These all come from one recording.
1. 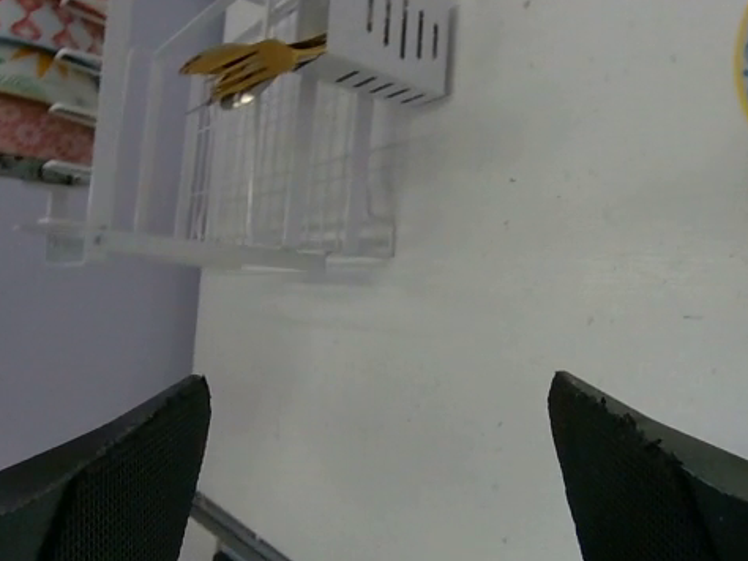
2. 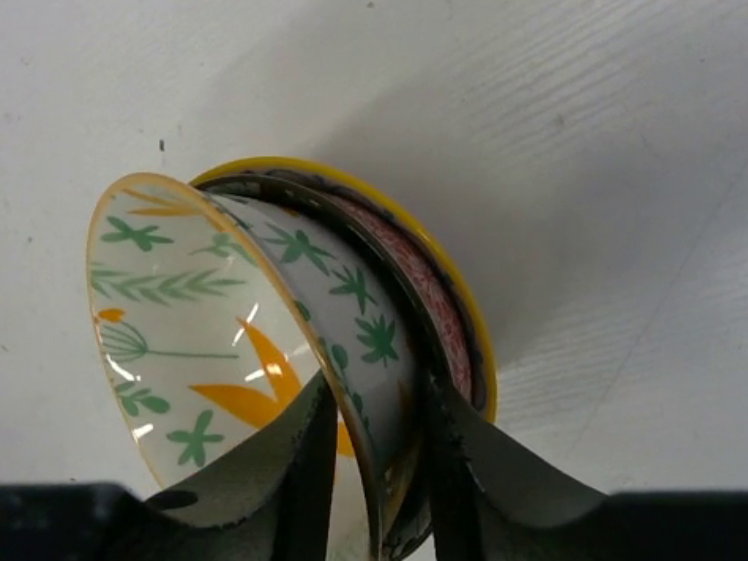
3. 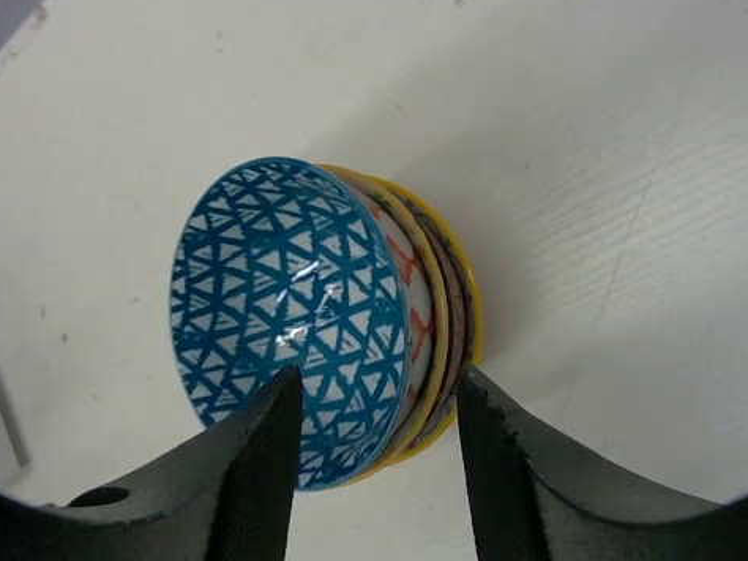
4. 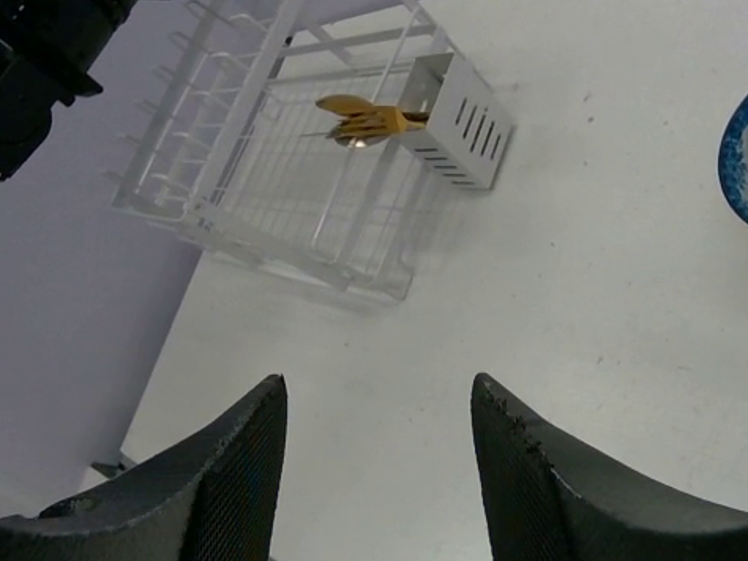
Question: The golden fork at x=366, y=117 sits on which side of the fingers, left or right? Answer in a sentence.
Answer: I'd say left.

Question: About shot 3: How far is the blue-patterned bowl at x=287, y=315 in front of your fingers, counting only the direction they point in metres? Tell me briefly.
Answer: 0.085 metres forward.

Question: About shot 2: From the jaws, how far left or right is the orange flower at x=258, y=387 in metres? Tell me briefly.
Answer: 0.043 metres to the left, approximately.

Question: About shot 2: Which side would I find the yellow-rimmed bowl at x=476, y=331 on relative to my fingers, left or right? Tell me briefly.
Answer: Right, no doubt.

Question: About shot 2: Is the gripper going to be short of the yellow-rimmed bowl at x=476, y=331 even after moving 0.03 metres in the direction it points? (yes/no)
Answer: no

